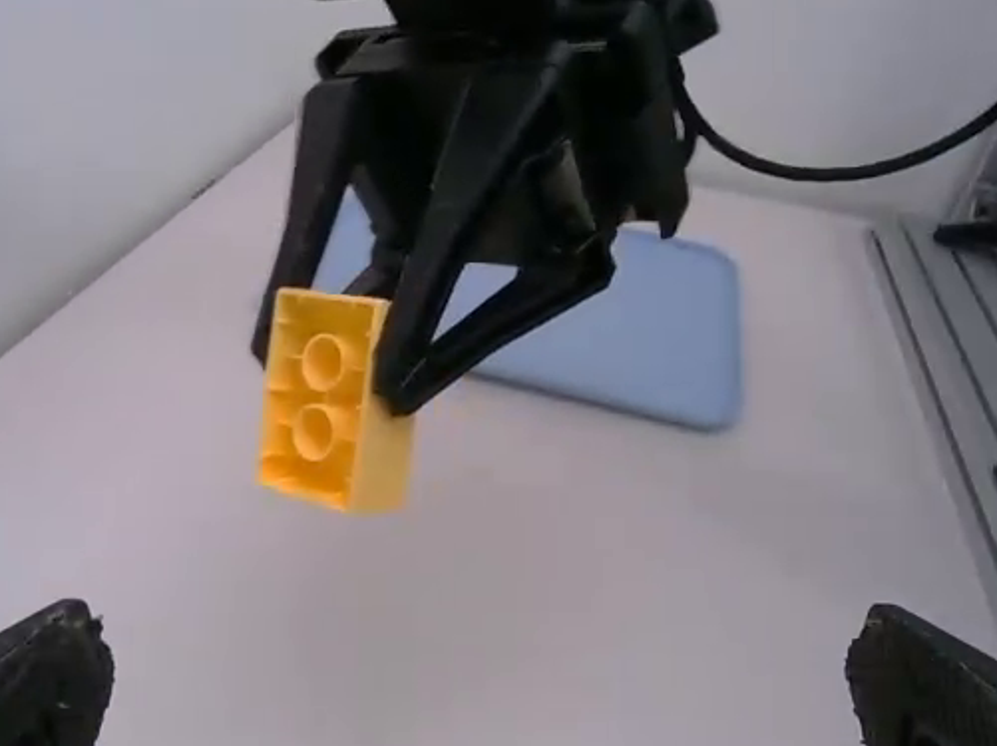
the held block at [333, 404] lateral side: left
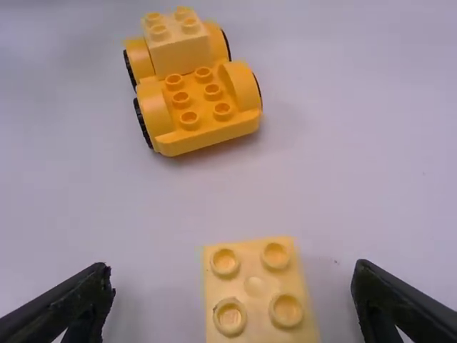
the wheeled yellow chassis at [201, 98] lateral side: left
